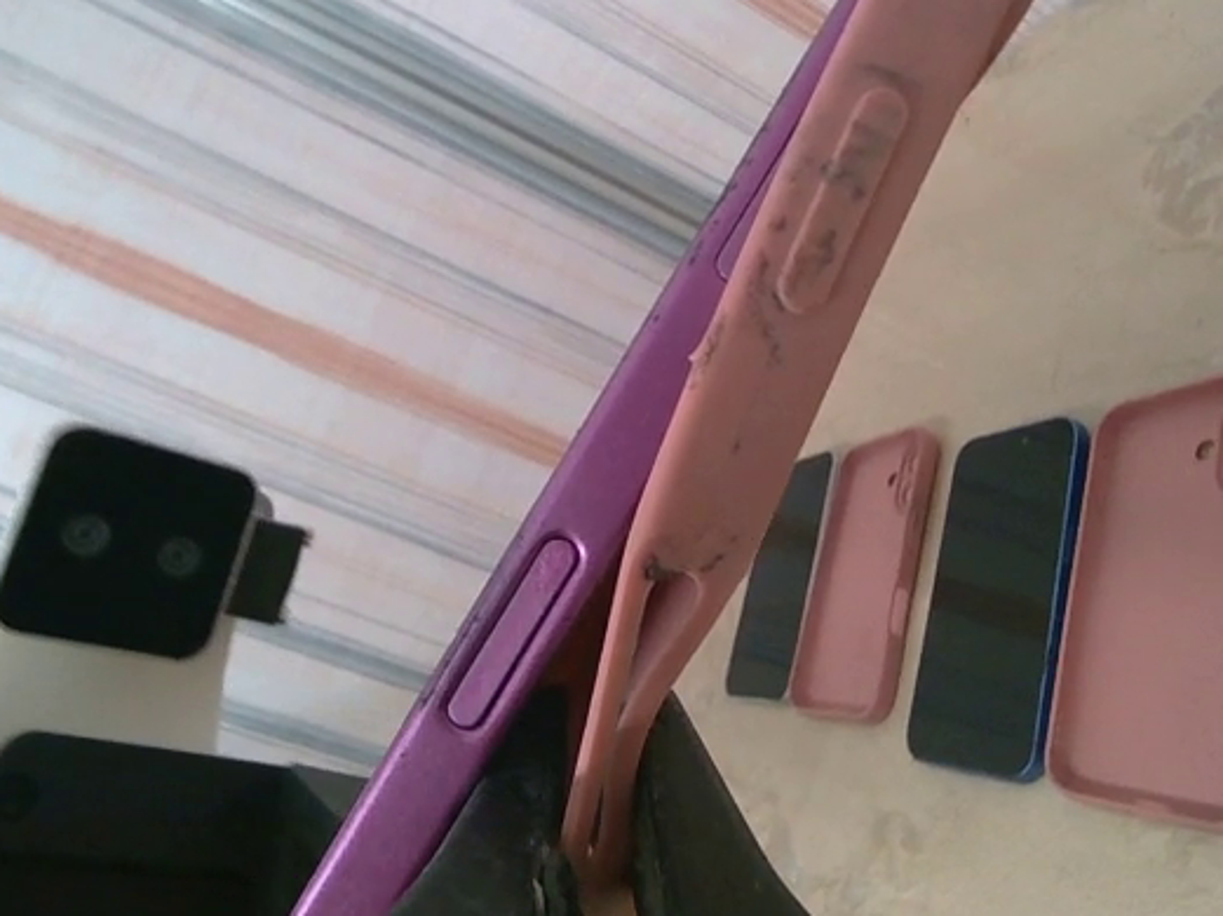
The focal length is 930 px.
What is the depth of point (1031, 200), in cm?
47.8
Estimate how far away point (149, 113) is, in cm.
75.9
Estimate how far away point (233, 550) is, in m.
0.193
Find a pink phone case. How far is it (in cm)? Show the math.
Pixel: (1165, 733)
Edges: (1160, 819), (1186, 388)
Size in the image = sqrt((1186 - 1160)**2 + (819 - 388)**2) = 432 px
True size ~ 15.1 cm
Distance = focal length * true size / size in the image = 930 * 15.1 / 432 = 32.5 cm
